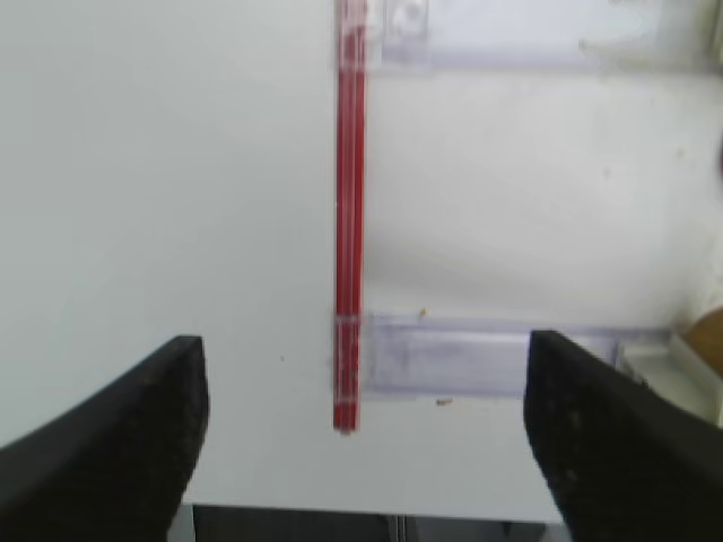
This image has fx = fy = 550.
fingertips to the red strip along approach axis (mm): 115
EE vertical move in image to aim at the red strip: up
lateral gap to the red strip (mm; count right as positive): -4
